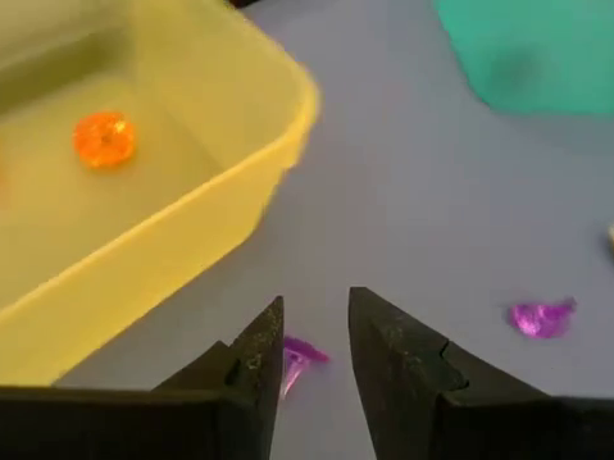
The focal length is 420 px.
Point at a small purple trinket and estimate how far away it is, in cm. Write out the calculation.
Position in the image: (539, 319)
Edge pixels: (542, 303), (547, 338)
Size in the image = sqrt((547 - 542)^2 + (338 - 303)^2) = 35 px
Physical size: about 1.4 cm
Depth = focal length * physical size / size in the image = 420 * 1.4 / 35 = 16.8 cm
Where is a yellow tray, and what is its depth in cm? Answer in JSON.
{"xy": [12, 273], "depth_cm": 14.8}
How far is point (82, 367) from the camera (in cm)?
13.8
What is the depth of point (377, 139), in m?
0.203
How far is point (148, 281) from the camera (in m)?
0.119
